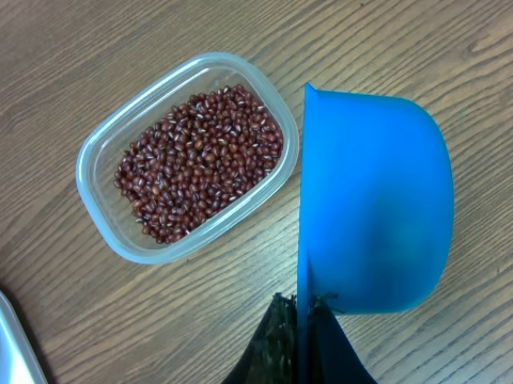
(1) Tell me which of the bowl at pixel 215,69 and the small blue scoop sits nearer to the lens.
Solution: I'd say the small blue scoop.
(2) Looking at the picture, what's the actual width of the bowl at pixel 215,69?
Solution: roughly 0.161 metres
